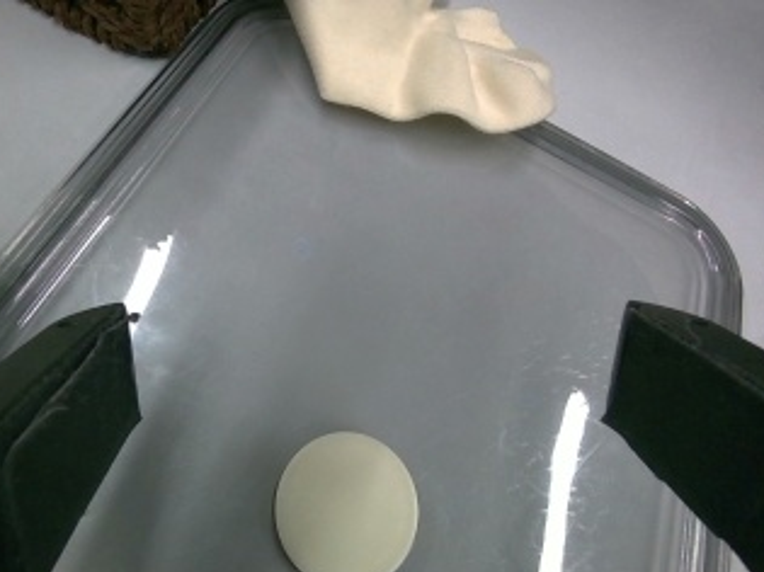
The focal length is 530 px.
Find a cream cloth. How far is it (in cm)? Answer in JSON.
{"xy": [411, 59], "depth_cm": 17.7}
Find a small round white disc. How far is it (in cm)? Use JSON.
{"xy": [348, 512], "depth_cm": 12.5}
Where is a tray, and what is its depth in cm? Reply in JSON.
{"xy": [379, 272], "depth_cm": 15.6}
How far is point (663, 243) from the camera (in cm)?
18.9
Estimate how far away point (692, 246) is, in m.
0.19
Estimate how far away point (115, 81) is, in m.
0.16
